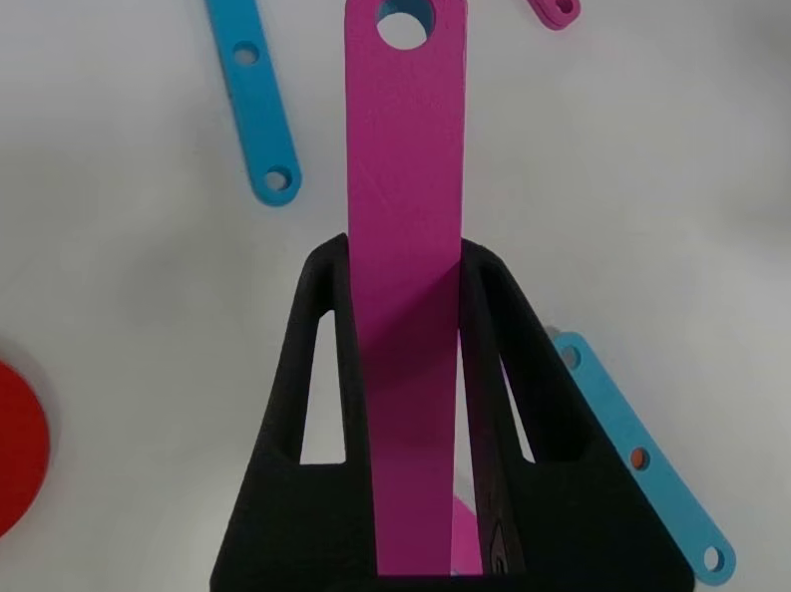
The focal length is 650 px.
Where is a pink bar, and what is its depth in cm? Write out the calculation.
Position in the image: (405, 182)
Edge pixels: (349, 266), (459, 264)
Size in the image = sqrt((459 - 349)**2 + (266 - 264)**2) = 110 px
Real size ~ 1.9 cm
Distance = focal length * real size / size in the image = 650 * 1.9 / 110 = 11.2 cm
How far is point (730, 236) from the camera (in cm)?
29.7
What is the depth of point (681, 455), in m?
0.27
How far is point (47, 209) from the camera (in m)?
0.23
